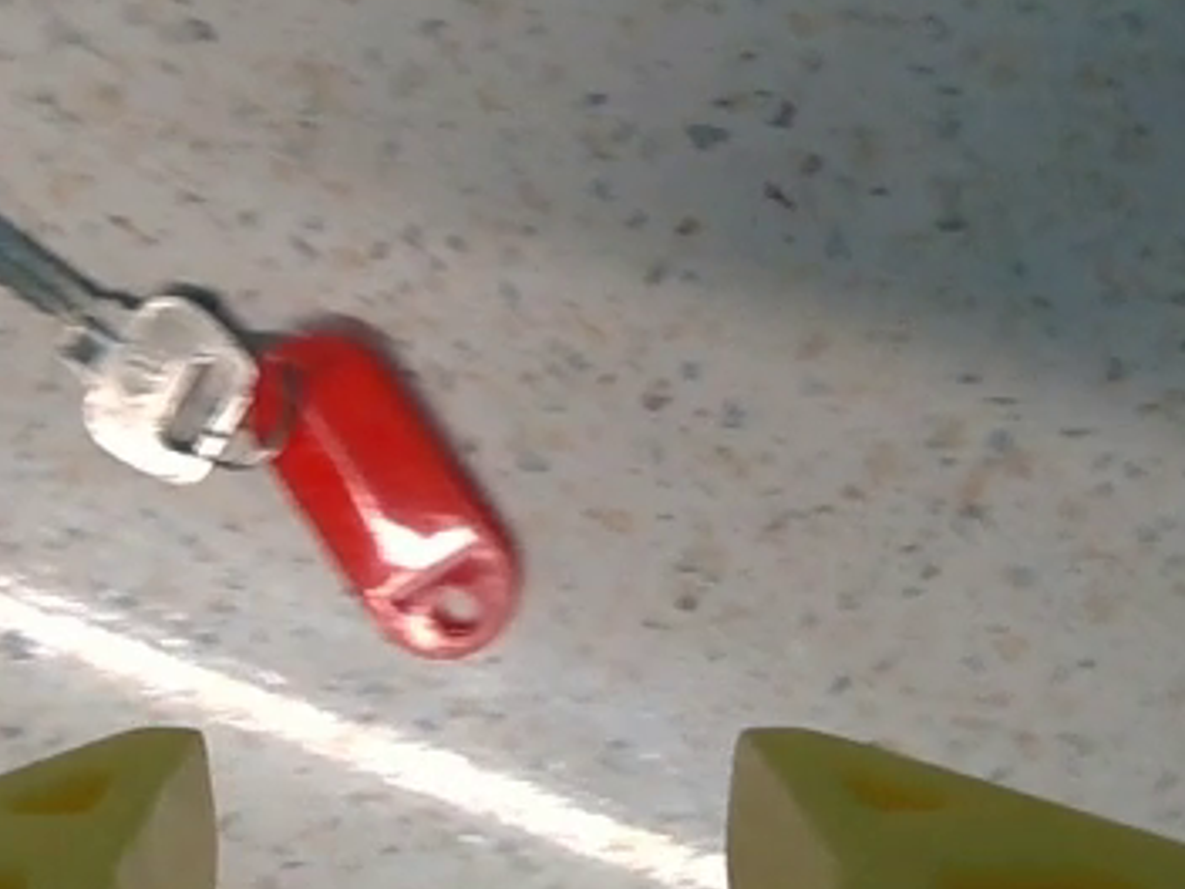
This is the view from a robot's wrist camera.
[request] Which side of the key at (170,385) is the inner side, facing the red plastic tag at (395,493), in the image, right or left?
[reply] right
[request] Which way in the image should the red plastic tag at (395,493) be dragged so it ends up nearer the key at (170,385), right or left?
[reply] left
